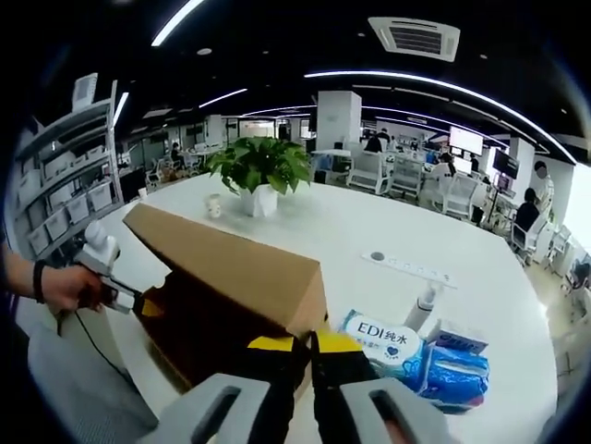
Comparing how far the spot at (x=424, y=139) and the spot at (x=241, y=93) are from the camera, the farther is the spot at (x=424, y=139).
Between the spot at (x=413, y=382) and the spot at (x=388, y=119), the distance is 7.30m.
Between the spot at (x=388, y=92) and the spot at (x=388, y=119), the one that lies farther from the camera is the spot at (x=388, y=119).
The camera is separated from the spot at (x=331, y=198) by 0.92m.
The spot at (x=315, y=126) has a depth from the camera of 5.04m.
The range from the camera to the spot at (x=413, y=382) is 0.17m.
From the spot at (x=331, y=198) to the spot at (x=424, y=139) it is 6.46m.
